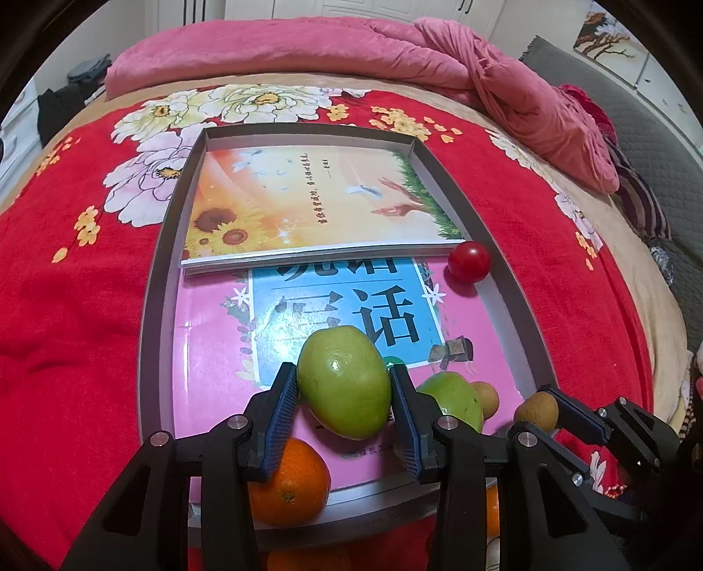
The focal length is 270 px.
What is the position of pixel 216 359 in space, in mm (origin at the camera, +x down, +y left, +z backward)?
(31, 70, -131)

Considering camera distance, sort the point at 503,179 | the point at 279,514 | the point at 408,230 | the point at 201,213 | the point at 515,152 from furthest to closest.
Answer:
the point at 515,152 → the point at 503,179 → the point at 408,230 → the point at 201,213 → the point at 279,514

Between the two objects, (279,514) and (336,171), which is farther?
(336,171)

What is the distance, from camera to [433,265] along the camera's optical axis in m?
0.196

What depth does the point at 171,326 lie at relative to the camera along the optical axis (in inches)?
5.10

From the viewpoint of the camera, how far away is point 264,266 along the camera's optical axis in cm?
16.4

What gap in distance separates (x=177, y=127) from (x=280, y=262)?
0.245 metres

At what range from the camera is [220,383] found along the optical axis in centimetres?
12.6

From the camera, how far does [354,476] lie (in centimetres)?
11.5

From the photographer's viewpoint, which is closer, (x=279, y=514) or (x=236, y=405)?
(x=279, y=514)

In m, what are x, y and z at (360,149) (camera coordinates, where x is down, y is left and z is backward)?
(-0.155, -0.014, -0.247)

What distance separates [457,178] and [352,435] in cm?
27.8

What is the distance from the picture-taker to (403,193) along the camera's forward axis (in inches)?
8.78

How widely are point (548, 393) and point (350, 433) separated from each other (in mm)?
113

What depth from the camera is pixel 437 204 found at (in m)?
0.224

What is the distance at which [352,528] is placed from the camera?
0.271 ft

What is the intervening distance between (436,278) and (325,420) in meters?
0.131

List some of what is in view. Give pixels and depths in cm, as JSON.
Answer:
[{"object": "large smooth green fruit", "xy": [345, 389], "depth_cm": 10.3}, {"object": "tray", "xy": [152, 316], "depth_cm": 11.1}]
